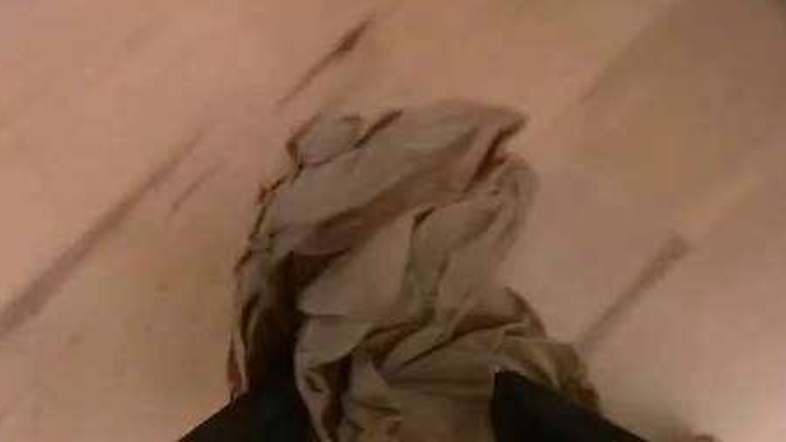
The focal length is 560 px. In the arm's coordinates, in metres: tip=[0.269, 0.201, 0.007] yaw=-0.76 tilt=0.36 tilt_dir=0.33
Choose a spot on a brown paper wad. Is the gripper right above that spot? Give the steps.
Brown paper wad: pixel (384, 331)
Spot straight below the gripper: (403, 398)
Gap right in the picture ≈ -0.004 m
Gap up in the picture ≈ 0.013 m
Picture right, in the arm's axes = (cos(yaw), sin(yaw)) = (cos(-0.76), sin(-0.76)) = (0.725, -0.689)
Picture up, in the arm's axes = (-sin(yaw), cos(yaw)) = (0.689, 0.725)
Move = gap right * picture right + gap up * picture up = -0.004 * (0.725, -0.689) + 0.013 * (0.689, 0.725) = (0.006, 0.012) m
Target = tip + move = (0.269, 0.201) + (0.006, 0.012) = (0.275, 0.213) m
Length of the move = sqrt(0.006^2 + 0.012^2) = 0.013 m
Lined up (within 0.02 m)? 0.013 < 0.02, so yes
